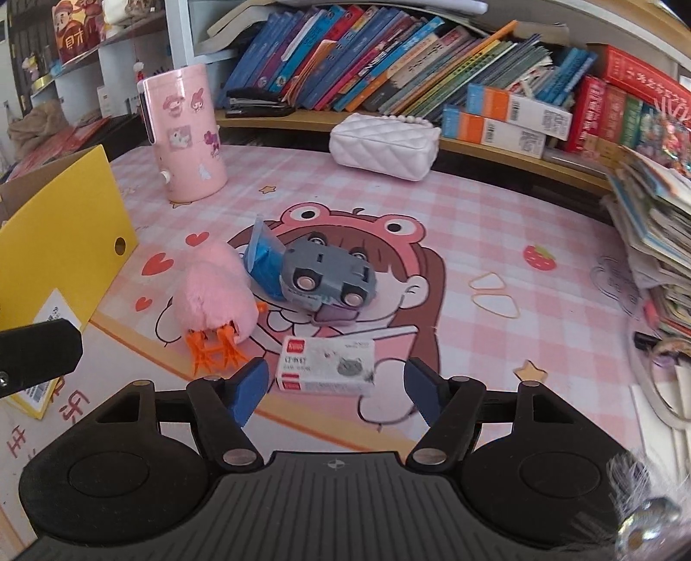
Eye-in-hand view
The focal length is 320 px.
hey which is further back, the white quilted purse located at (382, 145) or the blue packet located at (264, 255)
It's the white quilted purse.
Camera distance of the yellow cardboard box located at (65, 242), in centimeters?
Around 18.7cm.
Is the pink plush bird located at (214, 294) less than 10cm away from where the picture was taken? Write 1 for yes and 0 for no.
0
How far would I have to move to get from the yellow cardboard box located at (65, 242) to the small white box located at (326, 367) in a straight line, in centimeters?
Straight line: 22.3cm.
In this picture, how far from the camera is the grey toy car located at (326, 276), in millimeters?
Depth: 183mm.
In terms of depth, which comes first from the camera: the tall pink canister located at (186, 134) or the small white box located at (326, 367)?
The small white box, it seems.
